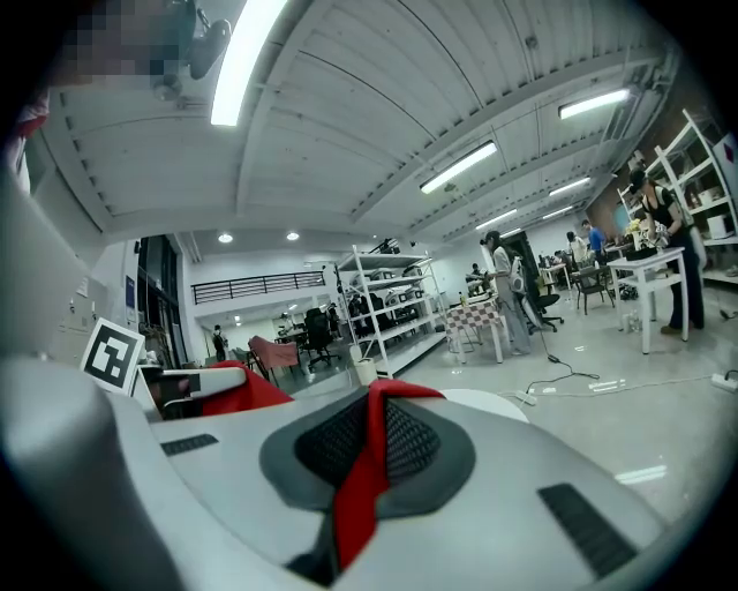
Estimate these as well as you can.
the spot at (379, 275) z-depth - 279.1 centimetres
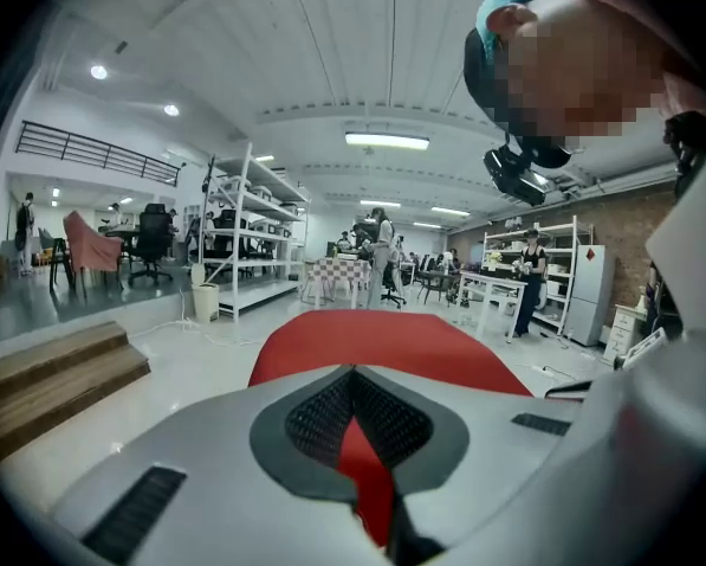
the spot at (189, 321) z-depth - 144.5 centimetres
